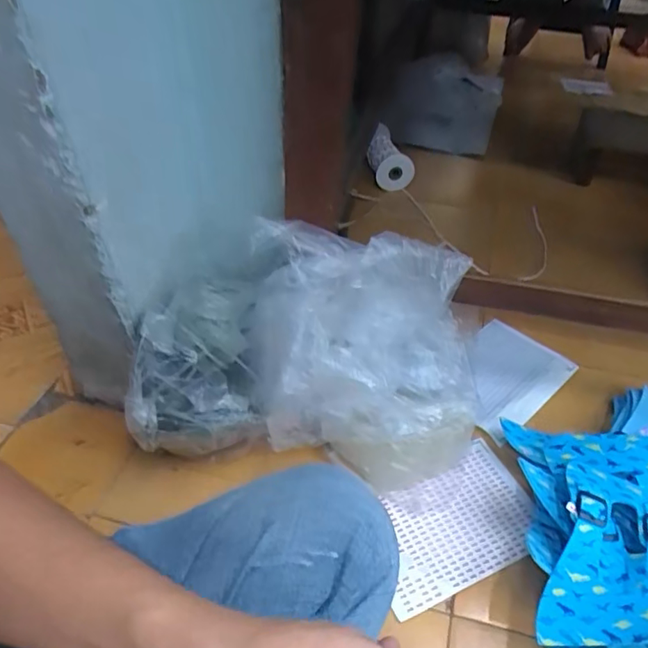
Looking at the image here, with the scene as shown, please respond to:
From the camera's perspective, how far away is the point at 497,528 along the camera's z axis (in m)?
0.604

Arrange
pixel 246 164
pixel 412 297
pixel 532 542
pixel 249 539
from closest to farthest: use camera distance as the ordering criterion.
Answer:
pixel 249 539
pixel 532 542
pixel 412 297
pixel 246 164

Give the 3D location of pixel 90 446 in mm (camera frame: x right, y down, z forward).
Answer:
(-290, 152, 686)

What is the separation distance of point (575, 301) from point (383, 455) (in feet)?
0.931

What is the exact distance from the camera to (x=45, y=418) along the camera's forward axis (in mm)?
707

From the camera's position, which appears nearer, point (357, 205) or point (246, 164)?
point (246, 164)

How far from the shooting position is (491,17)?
5.431 feet

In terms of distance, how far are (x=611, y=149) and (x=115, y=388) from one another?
3.574 feet

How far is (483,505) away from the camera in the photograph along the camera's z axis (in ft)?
2.043

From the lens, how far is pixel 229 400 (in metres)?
0.610

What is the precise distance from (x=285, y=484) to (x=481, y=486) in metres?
0.333

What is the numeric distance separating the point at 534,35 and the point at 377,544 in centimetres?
183.3

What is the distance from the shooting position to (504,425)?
2.118 ft

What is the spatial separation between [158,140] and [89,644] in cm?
84.3

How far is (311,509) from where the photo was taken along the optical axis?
0.369m

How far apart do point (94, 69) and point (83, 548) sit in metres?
0.769

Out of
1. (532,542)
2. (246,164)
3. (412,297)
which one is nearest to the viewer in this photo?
(532,542)

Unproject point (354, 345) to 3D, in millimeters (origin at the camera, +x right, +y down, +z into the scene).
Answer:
(34, 23, 593)

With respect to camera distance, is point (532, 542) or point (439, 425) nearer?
point (532, 542)

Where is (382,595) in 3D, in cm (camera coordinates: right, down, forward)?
(4.1, 18.8, 37.2)

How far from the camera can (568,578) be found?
477mm

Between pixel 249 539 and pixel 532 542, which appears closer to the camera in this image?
pixel 249 539

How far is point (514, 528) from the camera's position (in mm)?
600
